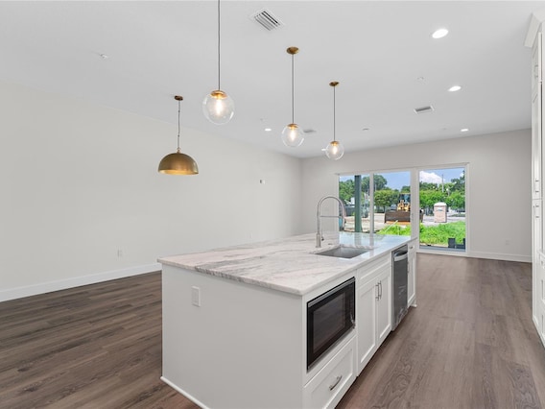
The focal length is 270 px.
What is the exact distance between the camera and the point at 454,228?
6.53m

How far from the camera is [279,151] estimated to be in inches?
314

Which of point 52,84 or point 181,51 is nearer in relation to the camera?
point 181,51

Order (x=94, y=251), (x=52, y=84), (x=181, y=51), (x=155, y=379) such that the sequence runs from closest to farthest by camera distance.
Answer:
(x=155, y=379) → (x=181, y=51) → (x=52, y=84) → (x=94, y=251)

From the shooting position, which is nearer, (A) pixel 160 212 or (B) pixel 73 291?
(B) pixel 73 291

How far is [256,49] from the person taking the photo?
2.74m

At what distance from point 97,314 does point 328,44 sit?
3.83 m

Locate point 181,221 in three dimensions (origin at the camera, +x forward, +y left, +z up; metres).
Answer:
(5.53, 1.85, -0.34)

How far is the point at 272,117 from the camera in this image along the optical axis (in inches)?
194

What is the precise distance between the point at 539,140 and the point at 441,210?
187 inches

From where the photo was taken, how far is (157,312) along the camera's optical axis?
3.16 metres

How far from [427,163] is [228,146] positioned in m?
4.97

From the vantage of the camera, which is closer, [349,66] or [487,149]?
[349,66]

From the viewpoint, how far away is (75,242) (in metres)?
4.11

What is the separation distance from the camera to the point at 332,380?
156 cm

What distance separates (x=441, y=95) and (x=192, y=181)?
4655 mm

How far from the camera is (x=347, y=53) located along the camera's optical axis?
280 centimetres

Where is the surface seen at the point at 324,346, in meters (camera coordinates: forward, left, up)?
(1.48, -0.29, -0.78)

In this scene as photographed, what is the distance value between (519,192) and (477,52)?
4.55 meters

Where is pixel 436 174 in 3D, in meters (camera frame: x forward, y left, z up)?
(6.74, -4.11, 0.76)

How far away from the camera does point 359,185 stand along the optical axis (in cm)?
797

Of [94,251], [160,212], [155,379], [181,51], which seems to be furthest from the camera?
[160,212]

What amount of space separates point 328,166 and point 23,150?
7.02m
